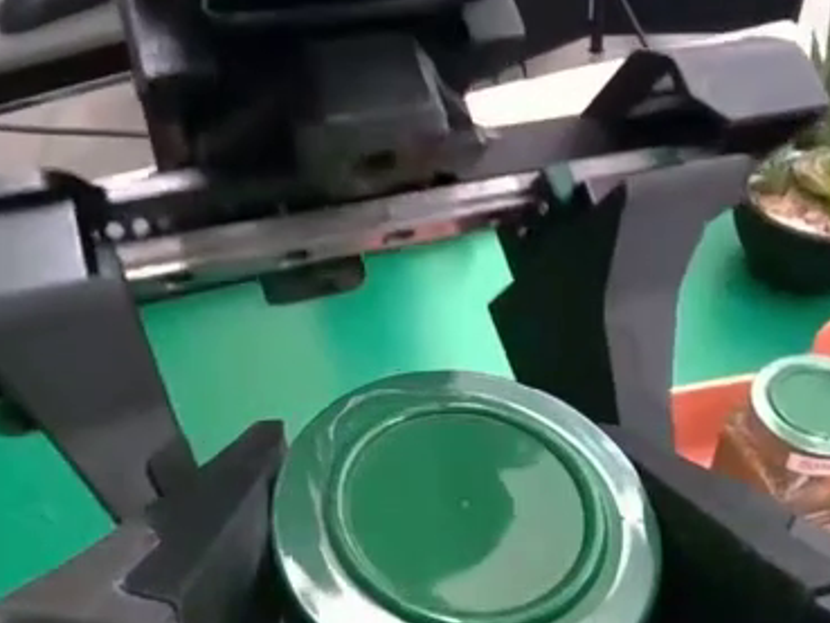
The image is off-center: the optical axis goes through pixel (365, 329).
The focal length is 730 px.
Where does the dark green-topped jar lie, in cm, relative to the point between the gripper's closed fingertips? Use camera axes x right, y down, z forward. (-0.1, 0.4, -3.0)
